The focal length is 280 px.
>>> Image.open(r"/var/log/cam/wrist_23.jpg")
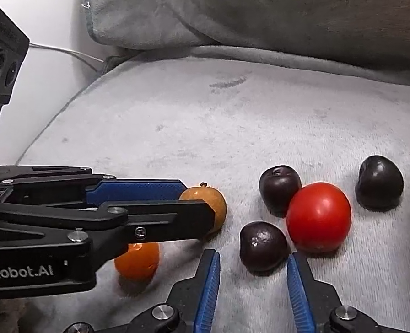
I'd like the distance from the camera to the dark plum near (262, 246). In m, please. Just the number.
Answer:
0.120
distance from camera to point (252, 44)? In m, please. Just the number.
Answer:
0.277
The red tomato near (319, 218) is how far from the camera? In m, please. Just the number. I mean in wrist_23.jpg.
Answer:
0.111
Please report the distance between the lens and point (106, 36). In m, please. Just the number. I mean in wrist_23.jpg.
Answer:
0.337
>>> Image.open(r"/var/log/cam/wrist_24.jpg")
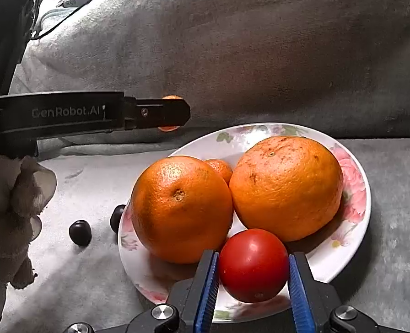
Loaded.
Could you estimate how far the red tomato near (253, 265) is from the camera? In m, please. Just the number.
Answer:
0.105
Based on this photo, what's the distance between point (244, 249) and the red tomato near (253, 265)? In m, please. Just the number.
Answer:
0.008
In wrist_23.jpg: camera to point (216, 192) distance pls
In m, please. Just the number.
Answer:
0.148
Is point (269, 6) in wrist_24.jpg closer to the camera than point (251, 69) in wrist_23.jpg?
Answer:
Yep
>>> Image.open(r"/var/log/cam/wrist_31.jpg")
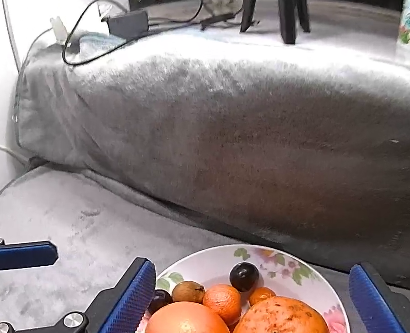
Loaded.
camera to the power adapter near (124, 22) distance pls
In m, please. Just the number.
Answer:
0.367
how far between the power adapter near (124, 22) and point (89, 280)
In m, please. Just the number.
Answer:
0.348
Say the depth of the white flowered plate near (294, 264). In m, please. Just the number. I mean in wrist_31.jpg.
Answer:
0.233
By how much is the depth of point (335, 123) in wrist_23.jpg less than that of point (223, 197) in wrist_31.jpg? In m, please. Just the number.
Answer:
0.089
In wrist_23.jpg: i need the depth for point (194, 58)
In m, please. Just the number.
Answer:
0.322
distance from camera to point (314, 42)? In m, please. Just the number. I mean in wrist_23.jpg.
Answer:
0.221
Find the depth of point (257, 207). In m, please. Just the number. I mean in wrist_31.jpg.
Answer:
0.251
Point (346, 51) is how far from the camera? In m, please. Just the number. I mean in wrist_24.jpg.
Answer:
0.201
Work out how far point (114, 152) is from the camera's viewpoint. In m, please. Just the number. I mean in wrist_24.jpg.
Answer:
0.377
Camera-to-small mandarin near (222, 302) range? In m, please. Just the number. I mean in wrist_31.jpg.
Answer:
0.208
